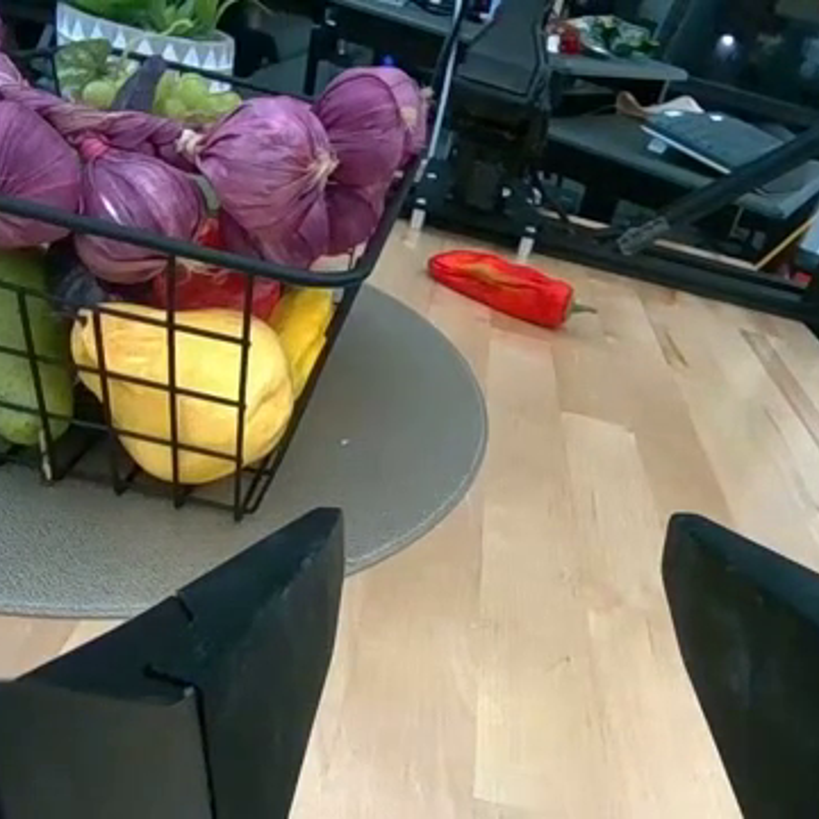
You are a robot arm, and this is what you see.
How far forward of the tool tip is the yellow fruit at (x=178, y=392), along the tool axis? Report lengths in cm.
16.9 cm
Is the pointing axis of your fingers within 5 cm of the yellow fruit at (x=178, y=392)?
no
In image terms, is the pale green fruit at (x=5, y=374) left of the end effector?
yes
How far away from the viewer does the pale green fruit at (x=5, y=374) sit? Report lengths in cm.
29.2 cm
